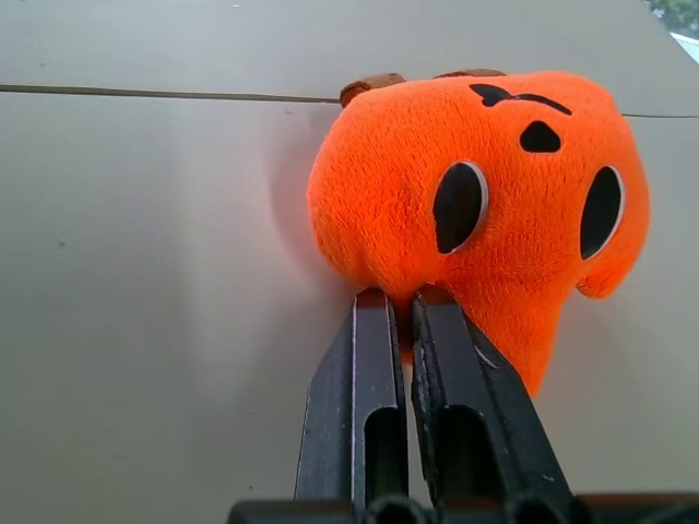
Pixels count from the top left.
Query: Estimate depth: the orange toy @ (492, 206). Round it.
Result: Approx. 10 cm.
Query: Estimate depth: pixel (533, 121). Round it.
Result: Approx. 10 cm.
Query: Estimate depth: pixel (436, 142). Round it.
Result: Approx. 10 cm.
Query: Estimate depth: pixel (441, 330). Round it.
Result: Approx. 8 cm.
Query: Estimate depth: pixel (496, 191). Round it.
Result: Approx. 10 cm.
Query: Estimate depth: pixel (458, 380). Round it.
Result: Approx. 7 cm.
